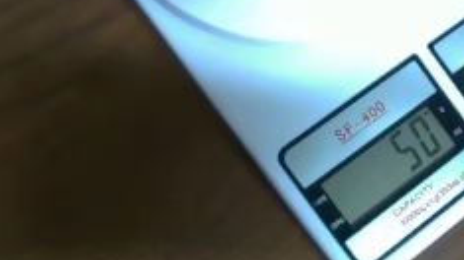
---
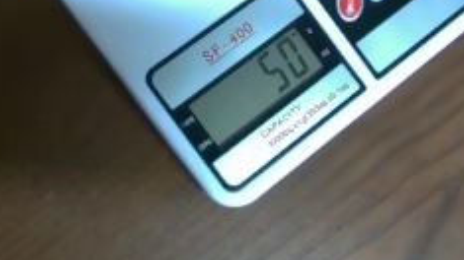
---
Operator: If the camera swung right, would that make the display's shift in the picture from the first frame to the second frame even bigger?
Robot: yes
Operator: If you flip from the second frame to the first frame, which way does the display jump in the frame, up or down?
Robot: down
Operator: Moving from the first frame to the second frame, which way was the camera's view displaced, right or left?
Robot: right
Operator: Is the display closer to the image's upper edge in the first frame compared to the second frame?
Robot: no
